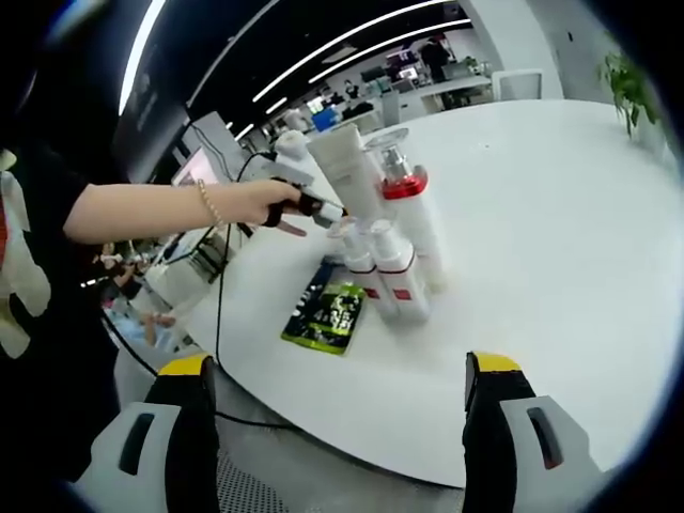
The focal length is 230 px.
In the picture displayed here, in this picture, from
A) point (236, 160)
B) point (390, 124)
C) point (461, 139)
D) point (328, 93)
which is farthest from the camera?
point (328, 93)

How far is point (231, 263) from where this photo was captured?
2.122ft

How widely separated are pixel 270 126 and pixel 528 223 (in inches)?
220.90

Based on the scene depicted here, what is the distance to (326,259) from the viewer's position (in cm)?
38.7

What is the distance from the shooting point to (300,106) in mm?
4390

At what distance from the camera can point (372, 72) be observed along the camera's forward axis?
383.2cm

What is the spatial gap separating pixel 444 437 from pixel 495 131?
67.7 centimetres

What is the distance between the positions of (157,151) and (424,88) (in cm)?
313.8

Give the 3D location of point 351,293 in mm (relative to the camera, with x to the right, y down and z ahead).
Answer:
(17, 46, 295)

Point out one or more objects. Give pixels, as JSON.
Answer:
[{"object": "table", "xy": [534, 214]}]

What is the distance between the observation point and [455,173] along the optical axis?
0.385 metres

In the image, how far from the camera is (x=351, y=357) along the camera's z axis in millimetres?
228

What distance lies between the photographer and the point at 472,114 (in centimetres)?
61.3

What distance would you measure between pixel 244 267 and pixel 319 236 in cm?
24.1

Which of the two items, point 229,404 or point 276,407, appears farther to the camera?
point 229,404

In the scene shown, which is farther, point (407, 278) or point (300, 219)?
point (300, 219)

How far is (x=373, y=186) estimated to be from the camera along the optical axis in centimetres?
19.4

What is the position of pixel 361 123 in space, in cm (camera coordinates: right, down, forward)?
(29.1, -166.5, 244.4)
